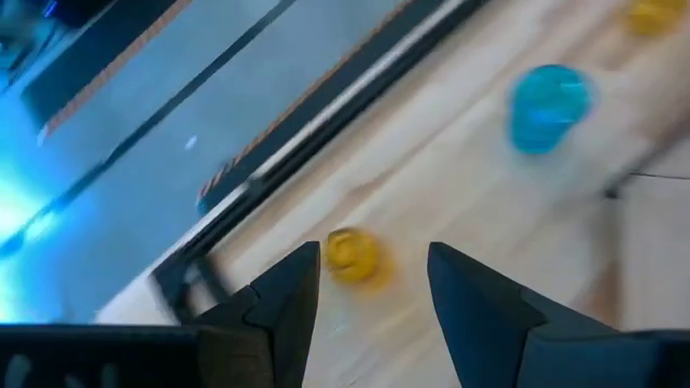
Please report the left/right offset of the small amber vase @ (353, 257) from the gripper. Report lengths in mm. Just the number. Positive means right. -6
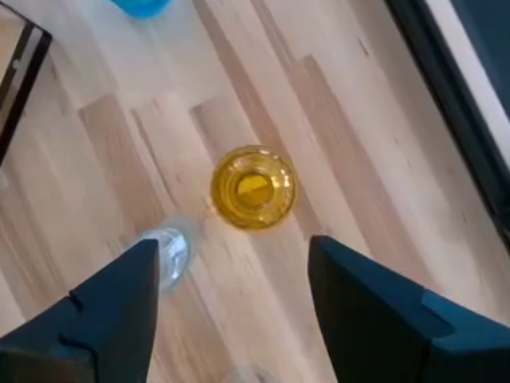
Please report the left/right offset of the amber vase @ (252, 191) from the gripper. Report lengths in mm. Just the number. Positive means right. +28
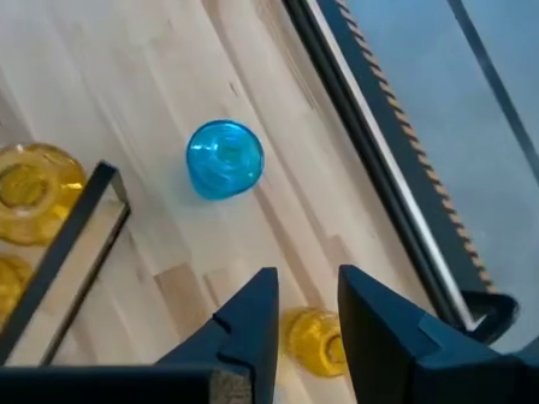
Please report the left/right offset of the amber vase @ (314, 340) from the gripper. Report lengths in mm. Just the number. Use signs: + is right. +28
